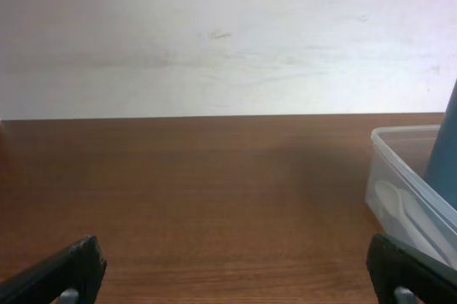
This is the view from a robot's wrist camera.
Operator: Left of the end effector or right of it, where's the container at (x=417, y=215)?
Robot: right
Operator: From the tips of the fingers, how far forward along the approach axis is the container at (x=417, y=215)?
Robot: approx. 13.5 cm
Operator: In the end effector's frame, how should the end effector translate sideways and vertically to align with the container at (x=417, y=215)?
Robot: 16.9 cm right, 9.7 cm down
